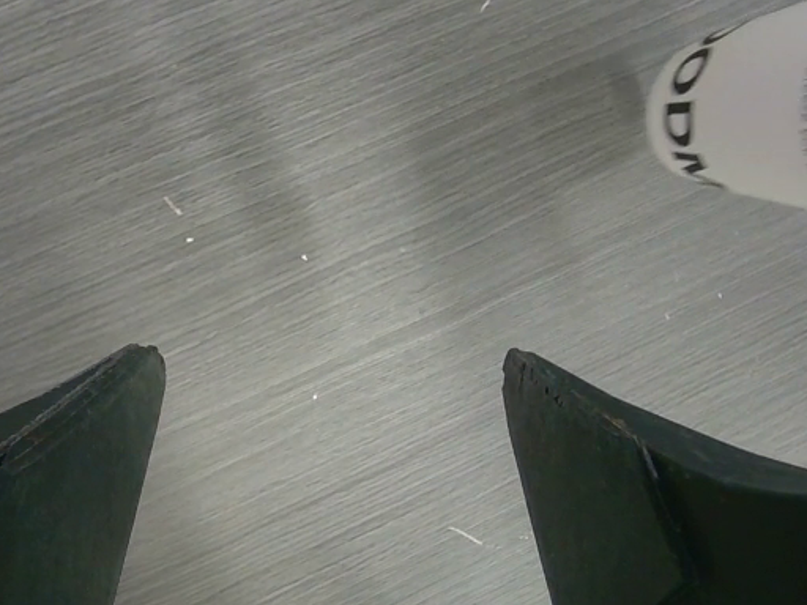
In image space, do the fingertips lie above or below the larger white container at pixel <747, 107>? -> Below.
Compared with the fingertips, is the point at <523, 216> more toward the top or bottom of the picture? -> Top.
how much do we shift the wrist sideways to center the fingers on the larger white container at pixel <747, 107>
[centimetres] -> 14.2 cm to the right.
